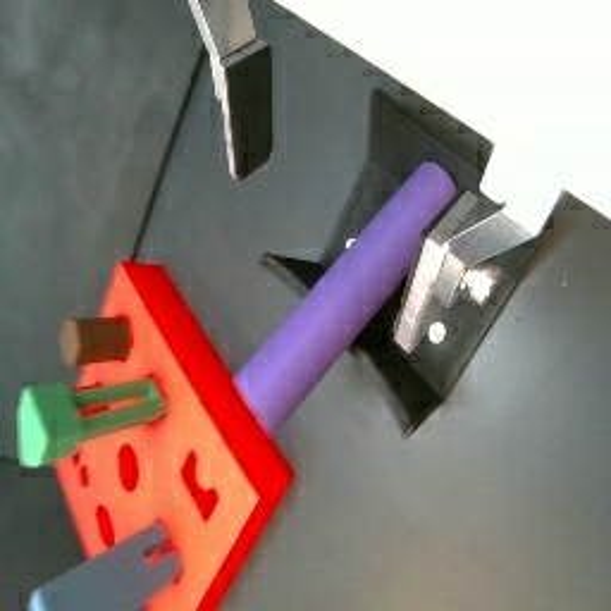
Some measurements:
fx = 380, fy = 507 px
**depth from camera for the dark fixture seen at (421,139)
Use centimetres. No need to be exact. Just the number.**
23

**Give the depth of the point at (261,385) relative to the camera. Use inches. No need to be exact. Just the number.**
8

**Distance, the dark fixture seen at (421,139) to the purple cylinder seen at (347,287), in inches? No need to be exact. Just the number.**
3

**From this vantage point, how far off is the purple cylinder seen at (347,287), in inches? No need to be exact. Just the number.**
8

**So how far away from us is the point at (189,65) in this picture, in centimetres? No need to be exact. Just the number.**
37

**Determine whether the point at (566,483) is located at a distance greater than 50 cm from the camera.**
No.

